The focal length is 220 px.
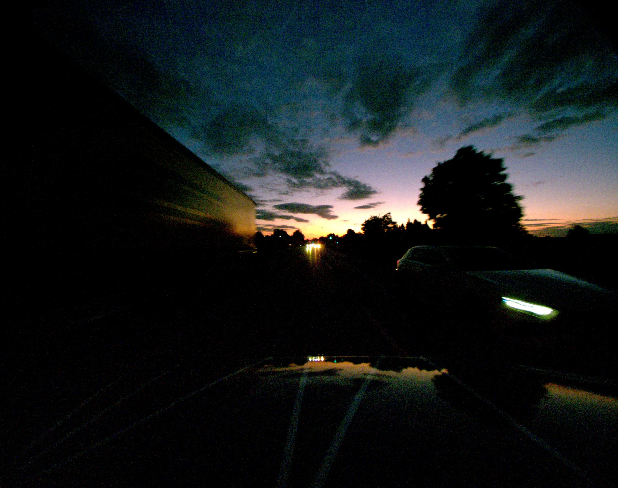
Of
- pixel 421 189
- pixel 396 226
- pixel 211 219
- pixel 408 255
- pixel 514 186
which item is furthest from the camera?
pixel 396 226

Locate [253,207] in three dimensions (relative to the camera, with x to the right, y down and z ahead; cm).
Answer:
(-308, -213, 1181)

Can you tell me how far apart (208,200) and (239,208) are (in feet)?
10.0

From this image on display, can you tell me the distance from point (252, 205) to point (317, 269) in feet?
17.5

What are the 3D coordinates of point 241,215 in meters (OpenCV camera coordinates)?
(-3.13, -1.43, 9.91)

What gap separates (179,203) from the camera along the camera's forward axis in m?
5.17

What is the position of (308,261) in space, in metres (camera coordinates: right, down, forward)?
(-0.16, 1.38, 19.69)

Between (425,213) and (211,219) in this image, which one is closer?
(211,219)

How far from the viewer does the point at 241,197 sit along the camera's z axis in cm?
971

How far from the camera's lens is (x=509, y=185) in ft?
81.6

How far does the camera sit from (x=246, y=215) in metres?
10.7

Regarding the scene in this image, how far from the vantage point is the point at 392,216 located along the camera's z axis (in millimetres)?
63245

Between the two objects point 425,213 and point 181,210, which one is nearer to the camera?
point 181,210

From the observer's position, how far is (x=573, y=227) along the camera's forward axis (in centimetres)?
7175

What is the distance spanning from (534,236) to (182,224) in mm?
88755

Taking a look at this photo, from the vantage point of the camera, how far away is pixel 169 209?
481 cm

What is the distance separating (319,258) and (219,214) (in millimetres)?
15435

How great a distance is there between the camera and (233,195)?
8772 millimetres

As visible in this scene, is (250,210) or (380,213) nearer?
(250,210)

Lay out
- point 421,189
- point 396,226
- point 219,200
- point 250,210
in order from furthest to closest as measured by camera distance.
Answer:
point 396,226 → point 421,189 → point 250,210 → point 219,200

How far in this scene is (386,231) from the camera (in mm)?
58028

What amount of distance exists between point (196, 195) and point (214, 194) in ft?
3.64

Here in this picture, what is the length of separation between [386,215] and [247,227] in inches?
2363
